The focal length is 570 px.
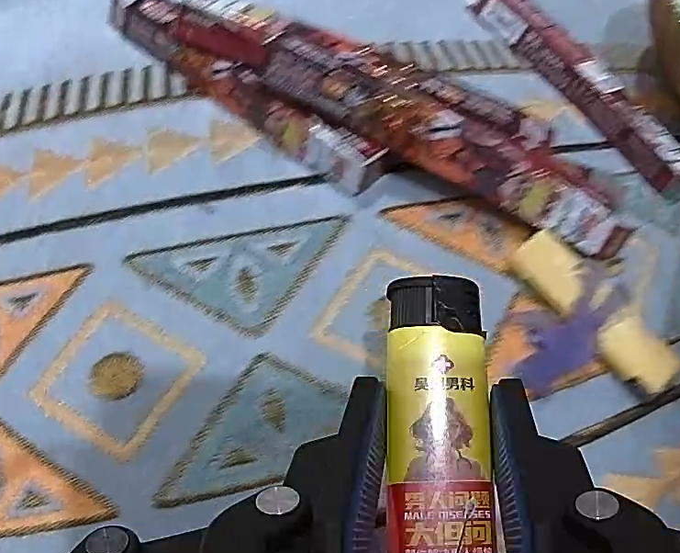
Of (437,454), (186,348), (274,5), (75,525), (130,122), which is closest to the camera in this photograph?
(437,454)

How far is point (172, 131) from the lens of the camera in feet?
0.759

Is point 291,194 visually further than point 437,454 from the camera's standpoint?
Yes

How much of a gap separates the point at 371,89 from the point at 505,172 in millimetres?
61

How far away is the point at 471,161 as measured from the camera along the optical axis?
0.689ft

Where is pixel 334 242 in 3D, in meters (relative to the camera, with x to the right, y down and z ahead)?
(-0.002, -0.013, 0.213)

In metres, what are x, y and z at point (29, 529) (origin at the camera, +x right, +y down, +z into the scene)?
(-0.100, 0.078, 0.145)

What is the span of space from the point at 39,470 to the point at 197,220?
10.8 cm

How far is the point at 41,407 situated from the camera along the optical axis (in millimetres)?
165

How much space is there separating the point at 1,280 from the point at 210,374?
91mm

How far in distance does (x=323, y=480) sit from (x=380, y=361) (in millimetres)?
104

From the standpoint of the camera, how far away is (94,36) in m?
0.258

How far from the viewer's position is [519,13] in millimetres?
289

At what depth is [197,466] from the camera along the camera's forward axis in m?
0.164

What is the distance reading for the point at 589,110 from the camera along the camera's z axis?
26.9cm

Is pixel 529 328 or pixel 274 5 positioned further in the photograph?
pixel 274 5

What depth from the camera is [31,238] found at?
0.196 m

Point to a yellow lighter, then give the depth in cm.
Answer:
(438,448), 10.7 cm
